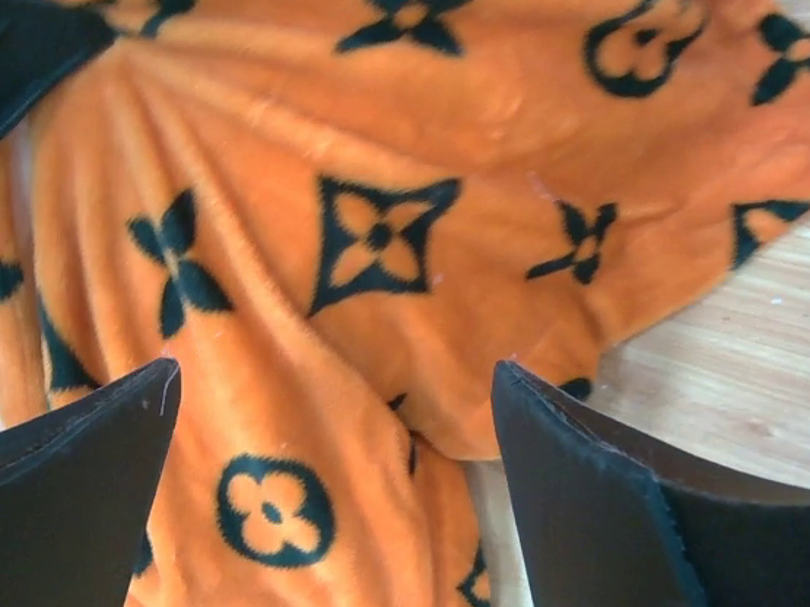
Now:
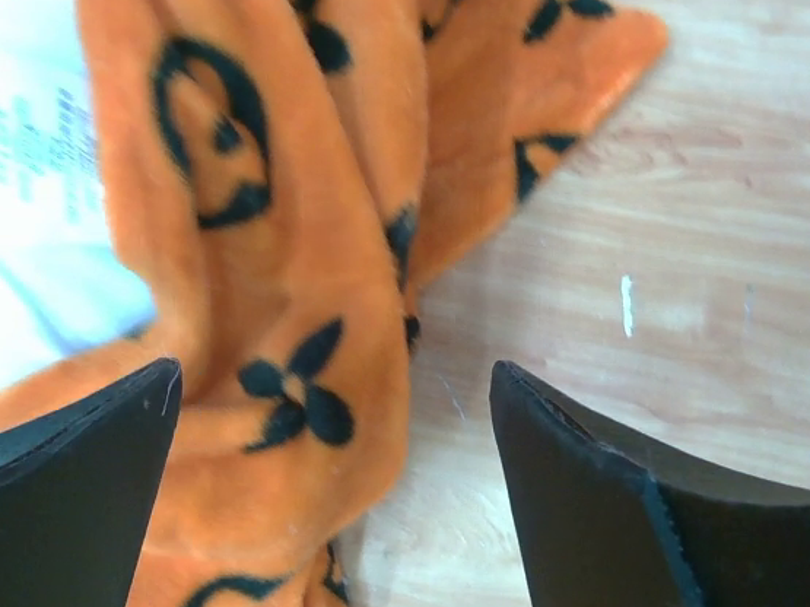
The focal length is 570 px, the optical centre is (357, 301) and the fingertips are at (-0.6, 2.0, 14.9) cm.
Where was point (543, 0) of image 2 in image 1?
[776, 59]
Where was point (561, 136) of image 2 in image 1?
[789, 202]
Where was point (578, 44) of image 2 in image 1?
out of view
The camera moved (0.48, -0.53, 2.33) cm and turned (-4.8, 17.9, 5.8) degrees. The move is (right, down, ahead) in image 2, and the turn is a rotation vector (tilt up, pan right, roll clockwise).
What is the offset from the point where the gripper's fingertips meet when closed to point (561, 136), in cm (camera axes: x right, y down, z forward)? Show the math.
Same point in image 1: (789, 202)
Lens distortion: small, but the point shifts too little to triangulate reliably
Depth ≈ 26.1 cm
Right of the camera = (x - centre x) × depth / focal length = (561 - 357) × 26.1 / 570 = 9.3 cm
Down from the camera = (y - centre y) × depth / focal length = (136 - 301) × 26.1 / 570 = -7.6 cm
Offset = (right, down, depth) - fingertips = (9.3, -7.6, 26.1) - (-0.6, 2.0, 14.9) = (9.9, -9.6, 11.2) cm
Between the fingers? no
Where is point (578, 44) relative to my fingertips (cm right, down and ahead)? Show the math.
Same point in image 1: out of view, so can't triangulate
Depth ≈ 26.2 cm
Right of the camera ≈ 10.3 cm
Down from the camera ≈ -12.0 cm
Offset = (right, down, depth) - fingertips = (10.3, -12.0, 26.2) - (-0.6, 2.0, 14.9) = (10.9, -14.0, 11.3) cm
Between the fingers? no
